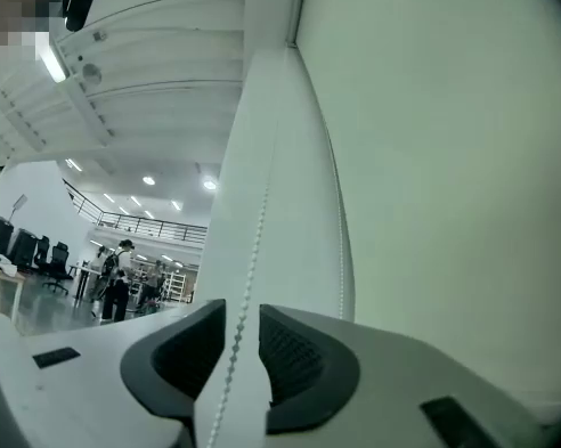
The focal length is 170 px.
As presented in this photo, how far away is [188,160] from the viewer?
5.085ft

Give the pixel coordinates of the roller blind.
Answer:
(453, 157)

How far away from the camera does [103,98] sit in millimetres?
891

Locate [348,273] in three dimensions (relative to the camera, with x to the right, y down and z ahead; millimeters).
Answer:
(104, 73, 256)

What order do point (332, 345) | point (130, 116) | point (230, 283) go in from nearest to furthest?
point (332, 345), point (230, 283), point (130, 116)

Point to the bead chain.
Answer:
(243, 314)

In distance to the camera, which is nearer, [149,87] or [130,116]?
[149,87]

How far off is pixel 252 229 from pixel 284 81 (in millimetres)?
513

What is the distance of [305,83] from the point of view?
18.53 inches

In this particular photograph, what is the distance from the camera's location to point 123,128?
4.183 ft

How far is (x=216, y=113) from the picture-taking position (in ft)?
4.40

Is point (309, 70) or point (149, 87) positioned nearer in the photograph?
point (309, 70)

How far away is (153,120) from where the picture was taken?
1279 mm

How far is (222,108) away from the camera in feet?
4.29

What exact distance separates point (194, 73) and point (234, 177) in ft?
4.67

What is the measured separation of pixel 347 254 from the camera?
26.7 cm

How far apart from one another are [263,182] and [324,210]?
11.1cm

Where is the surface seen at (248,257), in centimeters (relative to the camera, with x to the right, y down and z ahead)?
(-4.4, 4.6, 23.3)

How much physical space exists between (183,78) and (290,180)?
4.969 feet
